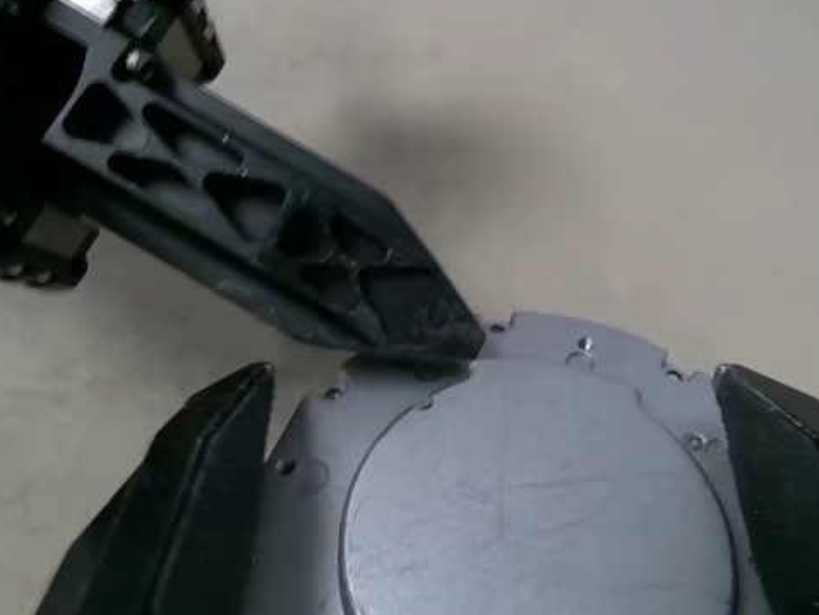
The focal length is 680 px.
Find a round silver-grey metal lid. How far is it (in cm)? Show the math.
Pixel: (528, 519)
Edge pixels: (341, 528), (727, 531)
Size in pixels = √((727 − 341)² + (531 − 528)²) = 386 px
True size ≈ 5.1 cm
Depth = focal length × true size / size in pixels = 680 × 5.1 / 386 = 9.0 cm
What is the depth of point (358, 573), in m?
0.09
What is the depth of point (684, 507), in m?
0.09
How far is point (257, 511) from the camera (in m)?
0.09
